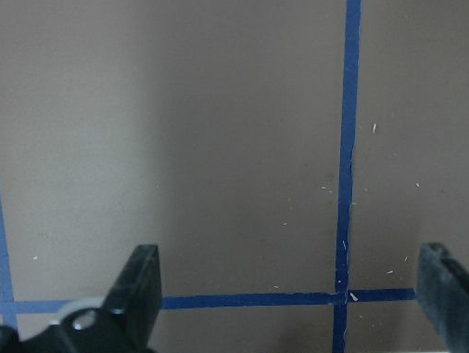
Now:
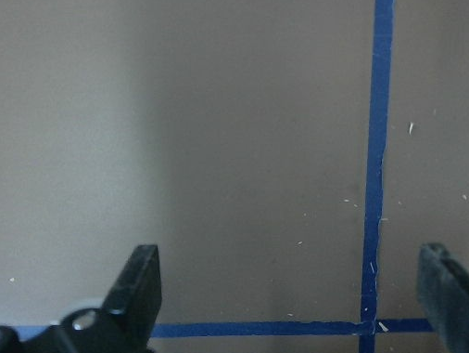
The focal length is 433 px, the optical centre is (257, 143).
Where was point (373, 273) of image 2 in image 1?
[345, 250]
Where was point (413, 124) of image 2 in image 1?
[376, 124]
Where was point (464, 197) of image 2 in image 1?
[417, 185]
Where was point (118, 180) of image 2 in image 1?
[133, 170]
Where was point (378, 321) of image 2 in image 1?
[349, 292]
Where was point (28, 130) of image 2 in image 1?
[57, 127]
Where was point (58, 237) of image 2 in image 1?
[78, 219]
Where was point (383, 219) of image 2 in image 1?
[353, 203]
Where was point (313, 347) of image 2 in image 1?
[295, 316]
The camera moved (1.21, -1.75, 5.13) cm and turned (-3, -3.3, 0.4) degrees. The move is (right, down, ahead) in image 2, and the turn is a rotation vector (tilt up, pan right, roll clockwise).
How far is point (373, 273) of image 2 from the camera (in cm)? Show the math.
Same point in image 1: (345, 250)
Lens distortion: small
Corrected for the turn = (345, 250) rotated by (3, 3.3, -0.4) degrees = (371, 227)
Parallax in y = 227 - 273 = -46 px
Pixels from centre = 227 - 143 = 84 px
Depth = (focal length * move down - pixels from centre * move ahead) / parallax = (433 * (-1.75) - 84 * 5.13) / (-46) = (-757.75 - 430.92) / (-46) = -1188.67 / (-46) = 25.8 cm
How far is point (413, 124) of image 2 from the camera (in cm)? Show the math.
Same point in image 1: (376, 124)
Lens distortion: small
Corrected for the turn = (376, 124) rotated by (3, 3.3, -0.4) degrees = (404, 100)
Parallax in y = 100 - 124 = -24 px
Pixels from centre = 100 - 143 = -43 px
Depth = (focal length * move down - pixels from centre * move ahead) / parallax = (433 * (-1.75) - (-43) * 5.13) / (-24) = (-757.75 - (-220.59)) / (-24) = -537.16 / (-24) = 22.4 cm
